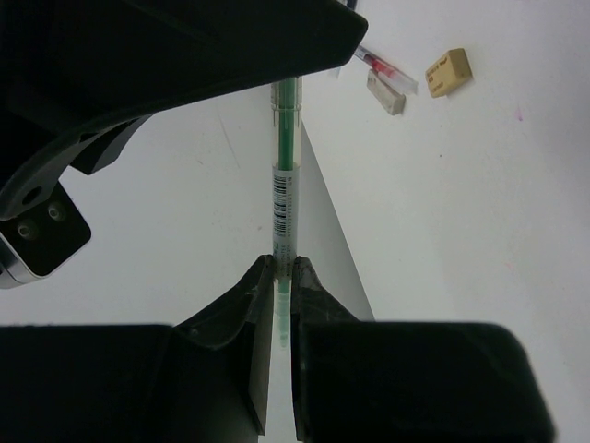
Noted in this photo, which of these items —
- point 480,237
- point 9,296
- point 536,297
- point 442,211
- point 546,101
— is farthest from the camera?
point 9,296

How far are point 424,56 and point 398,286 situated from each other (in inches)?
11.13

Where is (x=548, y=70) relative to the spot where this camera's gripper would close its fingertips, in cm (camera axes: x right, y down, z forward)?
(14.1, -10.0, 4.2)

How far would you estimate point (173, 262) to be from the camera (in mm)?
675

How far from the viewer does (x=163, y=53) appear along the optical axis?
0.09 metres

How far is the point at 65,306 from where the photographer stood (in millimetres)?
632

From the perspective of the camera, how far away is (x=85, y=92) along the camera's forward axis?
94 millimetres

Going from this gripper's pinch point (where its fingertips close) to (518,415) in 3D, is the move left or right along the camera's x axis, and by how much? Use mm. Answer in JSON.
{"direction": "right", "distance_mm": 24}

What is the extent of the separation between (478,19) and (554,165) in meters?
0.10

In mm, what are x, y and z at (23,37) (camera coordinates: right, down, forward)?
(-67, -46, 87)

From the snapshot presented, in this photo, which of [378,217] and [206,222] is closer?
[378,217]

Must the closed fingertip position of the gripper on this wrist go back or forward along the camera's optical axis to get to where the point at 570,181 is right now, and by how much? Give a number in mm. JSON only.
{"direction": "forward", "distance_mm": 48}

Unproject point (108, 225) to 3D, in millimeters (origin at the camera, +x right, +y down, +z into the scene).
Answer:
(-358, -1, 678)

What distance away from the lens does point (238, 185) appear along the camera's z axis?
0.72m

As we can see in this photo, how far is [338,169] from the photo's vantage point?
0.56 meters

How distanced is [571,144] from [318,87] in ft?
1.34

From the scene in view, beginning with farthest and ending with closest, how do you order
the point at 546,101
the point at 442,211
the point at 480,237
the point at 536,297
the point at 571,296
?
the point at 442,211, the point at 480,237, the point at 536,297, the point at 571,296, the point at 546,101

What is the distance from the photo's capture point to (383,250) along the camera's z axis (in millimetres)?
482

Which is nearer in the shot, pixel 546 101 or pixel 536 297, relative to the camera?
pixel 546 101

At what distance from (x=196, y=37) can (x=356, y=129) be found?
391 millimetres

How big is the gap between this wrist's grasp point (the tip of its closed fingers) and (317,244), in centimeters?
55.4

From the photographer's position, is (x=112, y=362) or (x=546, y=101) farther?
(x=546, y=101)

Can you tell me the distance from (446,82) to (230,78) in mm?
215

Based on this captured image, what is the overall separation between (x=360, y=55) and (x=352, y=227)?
27.4cm

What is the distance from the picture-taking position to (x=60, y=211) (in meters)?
0.17

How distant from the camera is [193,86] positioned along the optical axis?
0.09m

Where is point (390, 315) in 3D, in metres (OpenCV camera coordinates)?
(0.136, 0.130, 0.528)
